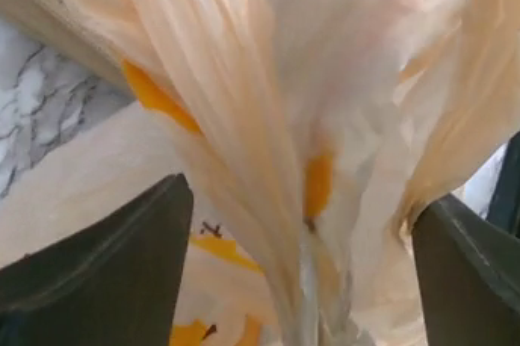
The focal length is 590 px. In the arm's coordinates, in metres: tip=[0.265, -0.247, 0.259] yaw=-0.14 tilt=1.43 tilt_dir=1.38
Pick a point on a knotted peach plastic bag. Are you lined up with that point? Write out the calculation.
Knotted peach plastic bag: at (336, 61)
Going straight down, the gripper lands at: (299, 189)
Gap right in the image ≈ -0.014 m, ignoring height (the point only appears right of the landing spot because of the viewpoint)
Gap up in the image ≈ -0.004 m
Image right, in the arm's axes = (cos(yaw), sin(yaw)) = (cos(-0.14), sin(-0.14)) = (0.990, -0.140)
Image up, in the arm's axes = (-sin(yaw), cos(yaw)) = (0.140, 0.990)
Move = gap right * image right + gap up * image up = -0.014 * (0.990, -0.140) + (-0.004) * (0.140, 0.990) = (-0.014, -0.002) m
Target = tip + move = (0.265, -0.247) + (-0.014, -0.002) = (0.251, -0.249) m
Distance to move = sqrt((-0.014)^2 + (-0.002)^2) = 0.014 m
Lined up (within 0.02 m)? 0.014 < 0.02, so yes
